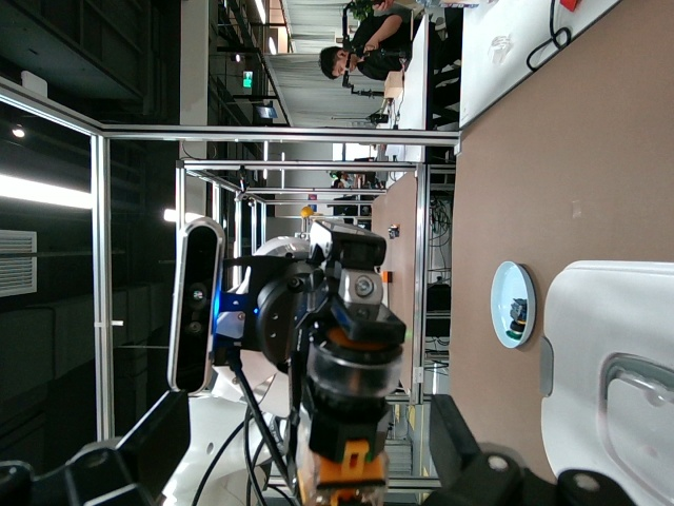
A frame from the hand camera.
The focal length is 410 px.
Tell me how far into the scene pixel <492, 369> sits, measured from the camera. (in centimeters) I'd estimate 100.0 cm.
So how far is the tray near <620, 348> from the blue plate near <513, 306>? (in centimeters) Close to 54.4 cm.
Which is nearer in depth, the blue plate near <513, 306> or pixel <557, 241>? It's pixel <557, 241>.
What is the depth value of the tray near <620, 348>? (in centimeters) 33.3 cm.
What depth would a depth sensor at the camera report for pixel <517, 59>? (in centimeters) About 90.8 cm.
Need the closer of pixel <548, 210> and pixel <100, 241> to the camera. Pixel <548, 210> is in front.
